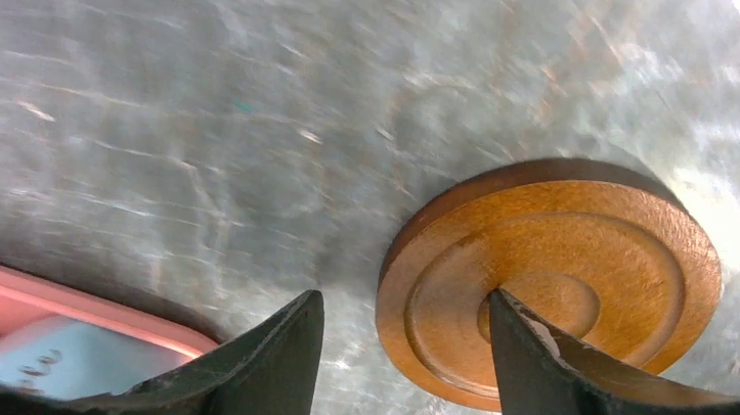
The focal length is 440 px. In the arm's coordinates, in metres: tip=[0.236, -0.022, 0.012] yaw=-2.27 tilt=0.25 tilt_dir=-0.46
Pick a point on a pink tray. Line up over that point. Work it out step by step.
Pink tray: at (0, 290)
Going straight down, the gripper lands at: (404, 298)
Offset right in the image ≈ -0.127 m
Offset up in the image ≈ 0.010 m
Image right, in the arm's axes = (cos(yaw), sin(yaw)) = (cos(-2.27), sin(-2.27)) = (-0.644, -0.765)
Image up, in the arm's axes = (-sin(yaw), cos(yaw)) = (0.765, -0.644)
Move = offset right × image right + offset up × image up = -0.127 × (-0.644, -0.765) + 0.010 × (0.765, -0.644) = (0.089, 0.091) m
New position = tip + move = (0.236, -0.022) + (0.089, 0.091) = (0.325, 0.069) m
Distance to move = √(0.089² + 0.091²) = 0.127 m
Already lined up (within 0.02 m)? 0.127 ≥ 0.02, so no
